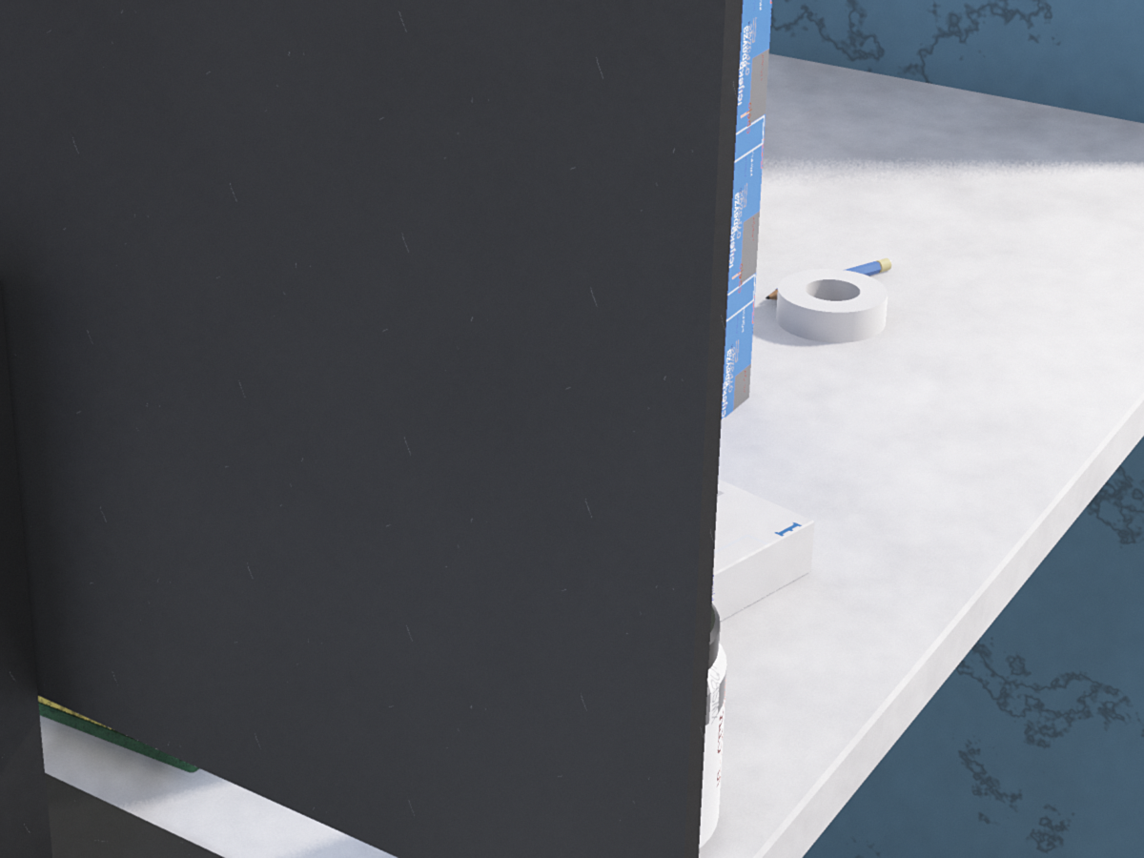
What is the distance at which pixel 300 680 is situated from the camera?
0.747 meters

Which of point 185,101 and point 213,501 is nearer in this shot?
point 185,101

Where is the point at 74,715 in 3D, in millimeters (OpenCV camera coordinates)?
(-208, 120, 1038)

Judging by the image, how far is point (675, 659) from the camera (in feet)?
2.151

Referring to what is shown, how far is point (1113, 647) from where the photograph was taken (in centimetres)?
193.0

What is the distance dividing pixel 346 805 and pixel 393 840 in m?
0.019

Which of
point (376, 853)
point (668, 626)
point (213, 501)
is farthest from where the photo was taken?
point (376, 853)

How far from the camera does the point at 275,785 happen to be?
2.532 ft

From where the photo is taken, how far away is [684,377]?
620 millimetres

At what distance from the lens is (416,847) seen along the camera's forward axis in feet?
2.441

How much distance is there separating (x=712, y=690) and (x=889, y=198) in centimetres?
73.7

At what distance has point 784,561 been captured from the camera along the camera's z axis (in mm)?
1150

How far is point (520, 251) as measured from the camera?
2.085 feet

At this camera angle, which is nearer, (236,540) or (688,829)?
(688,829)

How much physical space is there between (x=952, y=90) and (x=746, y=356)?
0.563 meters

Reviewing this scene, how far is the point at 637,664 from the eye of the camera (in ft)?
2.180

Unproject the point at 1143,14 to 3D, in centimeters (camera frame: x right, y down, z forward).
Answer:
(39.7, -28.8, 172.2)

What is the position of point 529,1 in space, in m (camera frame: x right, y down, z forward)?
(-0.010, -0.104, 0.605)

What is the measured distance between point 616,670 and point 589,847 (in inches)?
2.43

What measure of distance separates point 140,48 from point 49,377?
124 mm

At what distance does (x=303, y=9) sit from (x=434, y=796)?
0.235m

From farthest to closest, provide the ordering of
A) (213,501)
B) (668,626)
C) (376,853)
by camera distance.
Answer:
(376,853) > (213,501) > (668,626)
